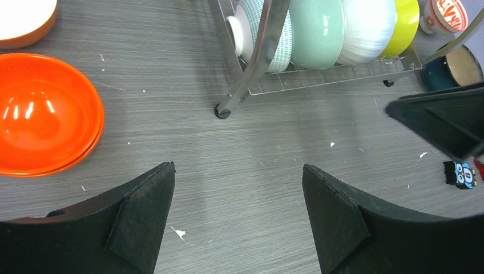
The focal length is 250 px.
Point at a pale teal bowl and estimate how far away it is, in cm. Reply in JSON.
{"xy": [317, 14], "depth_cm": 29.2}
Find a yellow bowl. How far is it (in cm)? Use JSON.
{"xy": [407, 36], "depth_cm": 35.6}
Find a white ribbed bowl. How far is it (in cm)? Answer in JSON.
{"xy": [370, 17], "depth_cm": 31.9}
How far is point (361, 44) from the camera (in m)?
0.336
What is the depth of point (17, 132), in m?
0.231
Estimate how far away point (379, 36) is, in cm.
32.6
